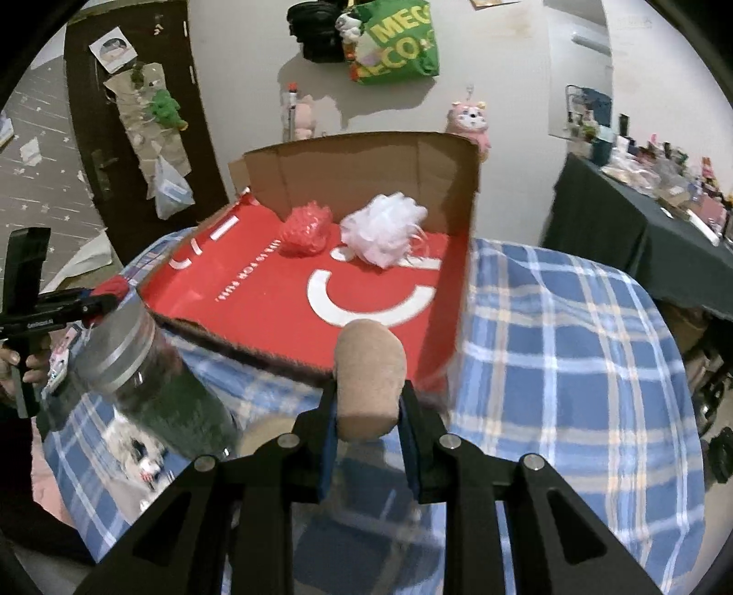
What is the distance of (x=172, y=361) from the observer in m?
0.131

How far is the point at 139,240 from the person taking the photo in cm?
99.2

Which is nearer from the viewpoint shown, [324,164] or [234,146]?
[324,164]

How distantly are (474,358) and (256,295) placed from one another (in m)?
0.240

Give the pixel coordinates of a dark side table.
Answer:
(642, 228)

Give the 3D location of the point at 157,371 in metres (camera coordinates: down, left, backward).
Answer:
(0.029, 0.111, -0.117)

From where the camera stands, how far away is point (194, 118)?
1.048 m

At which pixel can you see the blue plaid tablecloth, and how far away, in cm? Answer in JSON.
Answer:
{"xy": [572, 347], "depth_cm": 20.4}

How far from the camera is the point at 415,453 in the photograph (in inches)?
2.95

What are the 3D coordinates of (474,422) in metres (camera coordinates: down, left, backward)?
(0.074, -0.076, -0.179)

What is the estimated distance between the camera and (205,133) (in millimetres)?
1168

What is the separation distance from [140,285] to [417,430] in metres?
0.350

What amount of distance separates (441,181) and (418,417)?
0.306 meters

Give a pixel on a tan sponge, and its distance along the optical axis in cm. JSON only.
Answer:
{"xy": [370, 373], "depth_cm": 10.5}

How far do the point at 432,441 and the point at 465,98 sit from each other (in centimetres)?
120.8

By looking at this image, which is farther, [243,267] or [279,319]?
[243,267]

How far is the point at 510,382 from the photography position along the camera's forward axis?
198mm

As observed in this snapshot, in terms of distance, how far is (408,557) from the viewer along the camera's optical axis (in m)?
0.117

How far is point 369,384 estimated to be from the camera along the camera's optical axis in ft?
0.334
